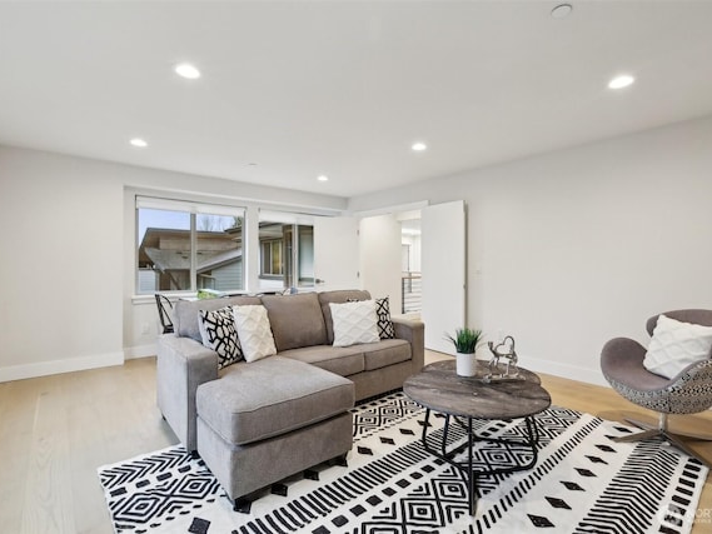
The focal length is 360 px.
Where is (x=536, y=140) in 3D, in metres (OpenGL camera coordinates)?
(1.79, 1.25, -3.44)

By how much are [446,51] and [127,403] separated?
143 inches

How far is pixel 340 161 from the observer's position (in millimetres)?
4255

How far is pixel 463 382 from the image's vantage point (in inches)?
85.5

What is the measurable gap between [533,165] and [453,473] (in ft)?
11.1

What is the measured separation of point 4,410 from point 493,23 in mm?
4440

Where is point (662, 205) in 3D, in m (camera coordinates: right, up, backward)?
(2.75, 0.55, -3.06)

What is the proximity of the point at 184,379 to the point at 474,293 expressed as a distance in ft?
11.4

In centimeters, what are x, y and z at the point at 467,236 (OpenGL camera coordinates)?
(146, 39, -459)

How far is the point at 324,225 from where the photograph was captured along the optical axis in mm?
6262

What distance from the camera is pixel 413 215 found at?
22.3 ft

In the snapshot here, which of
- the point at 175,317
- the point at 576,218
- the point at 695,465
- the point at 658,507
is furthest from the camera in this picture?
the point at 576,218

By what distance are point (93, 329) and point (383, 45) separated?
437 cm

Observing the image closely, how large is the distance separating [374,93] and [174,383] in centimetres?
239

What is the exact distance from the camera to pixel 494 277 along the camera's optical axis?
14.1ft

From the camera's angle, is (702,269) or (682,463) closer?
(682,463)

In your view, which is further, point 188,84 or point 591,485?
point 188,84

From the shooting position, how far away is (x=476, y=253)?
4496 millimetres

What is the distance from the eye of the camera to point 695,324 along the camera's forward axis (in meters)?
2.51

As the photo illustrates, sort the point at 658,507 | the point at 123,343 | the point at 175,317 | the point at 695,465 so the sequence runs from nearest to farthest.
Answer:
the point at 658,507 < the point at 695,465 < the point at 175,317 < the point at 123,343

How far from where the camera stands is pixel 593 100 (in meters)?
2.58

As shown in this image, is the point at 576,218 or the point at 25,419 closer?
the point at 25,419

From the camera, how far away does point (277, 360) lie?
2.59 metres
